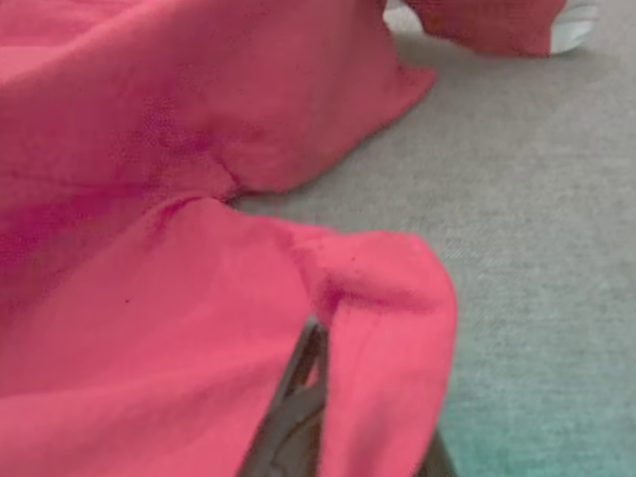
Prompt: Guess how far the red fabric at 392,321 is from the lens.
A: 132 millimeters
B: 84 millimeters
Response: B: 84 millimeters

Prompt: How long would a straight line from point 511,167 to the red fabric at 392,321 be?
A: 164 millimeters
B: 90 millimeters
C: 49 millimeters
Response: B: 90 millimeters

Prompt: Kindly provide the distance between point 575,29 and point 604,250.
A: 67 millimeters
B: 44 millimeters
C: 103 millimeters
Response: C: 103 millimeters

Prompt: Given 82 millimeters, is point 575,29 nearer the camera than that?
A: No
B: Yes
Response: A: No

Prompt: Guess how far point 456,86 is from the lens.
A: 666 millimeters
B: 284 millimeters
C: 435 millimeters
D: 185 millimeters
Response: D: 185 millimeters

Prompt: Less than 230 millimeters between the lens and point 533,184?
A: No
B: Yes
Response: B: Yes

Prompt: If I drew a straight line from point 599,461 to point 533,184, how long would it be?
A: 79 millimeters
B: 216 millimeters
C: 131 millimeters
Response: A: 79 millimeters

